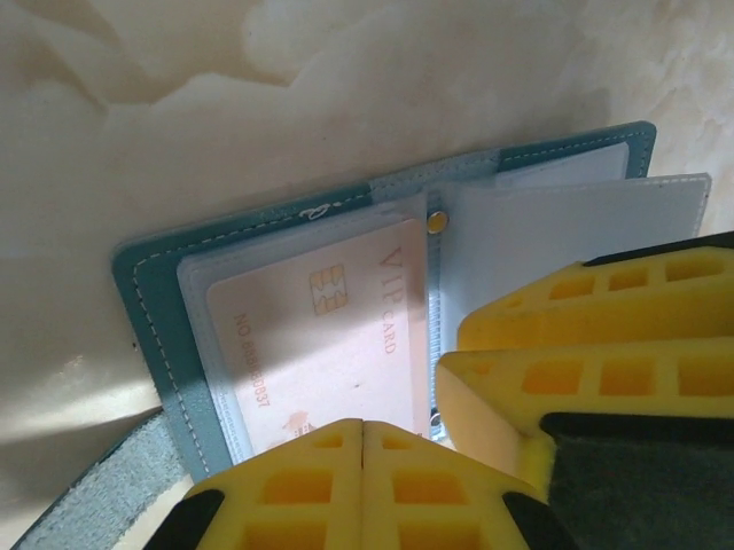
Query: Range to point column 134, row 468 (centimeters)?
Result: Roughly 10.3 centimeters
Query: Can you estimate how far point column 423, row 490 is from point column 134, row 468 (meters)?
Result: Roughly 0.070 meters
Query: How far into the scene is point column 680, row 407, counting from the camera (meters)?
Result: Roughly 0.062 meters
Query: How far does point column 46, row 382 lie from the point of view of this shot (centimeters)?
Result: Roughly 8.8 centimeters
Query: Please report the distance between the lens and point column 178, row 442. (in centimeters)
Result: Roughly 10.8 centimeters
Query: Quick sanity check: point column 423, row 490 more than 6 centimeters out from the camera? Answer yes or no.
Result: Yes
